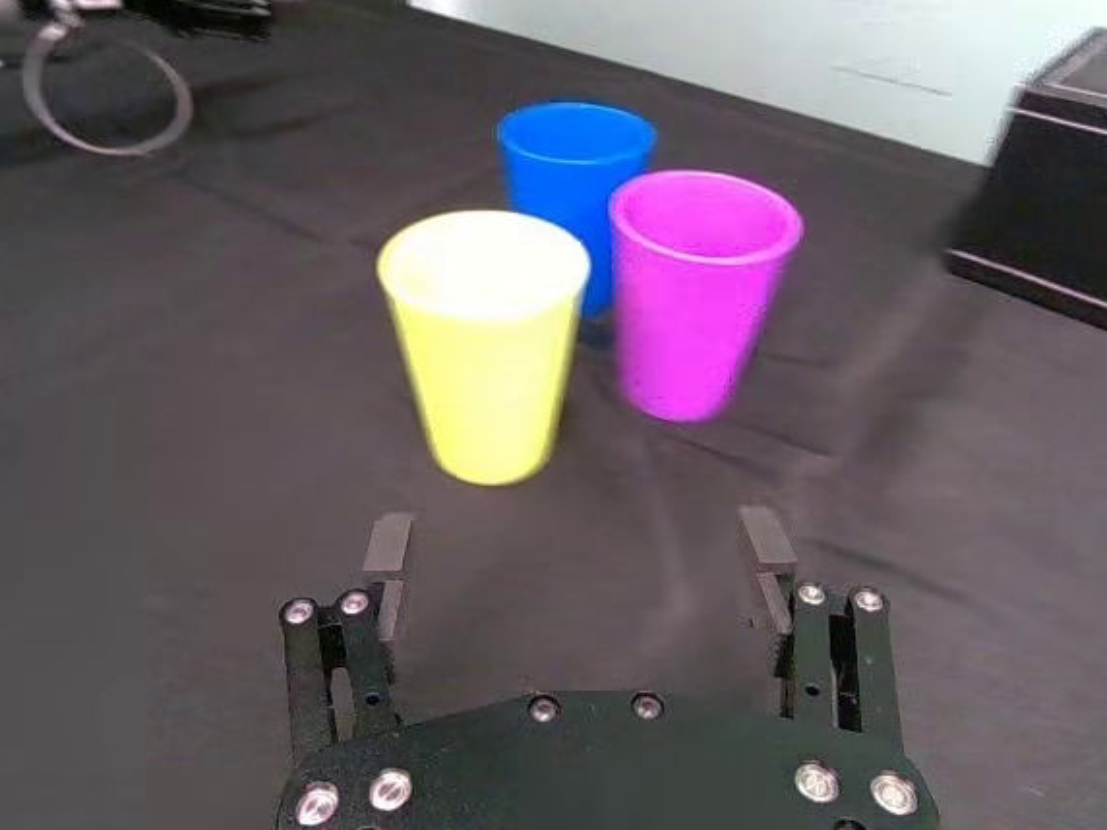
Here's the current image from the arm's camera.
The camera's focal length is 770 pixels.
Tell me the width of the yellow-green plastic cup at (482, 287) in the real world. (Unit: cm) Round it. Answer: 6 cm
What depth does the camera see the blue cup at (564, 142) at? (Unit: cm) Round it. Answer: 36 cm
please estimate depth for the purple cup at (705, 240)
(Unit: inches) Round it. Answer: 12 in
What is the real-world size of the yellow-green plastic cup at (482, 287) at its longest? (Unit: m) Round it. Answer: 0.09 m
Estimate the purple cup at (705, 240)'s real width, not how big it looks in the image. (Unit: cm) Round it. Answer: 6 cm
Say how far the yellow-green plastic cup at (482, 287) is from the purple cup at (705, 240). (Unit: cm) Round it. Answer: 10 cm
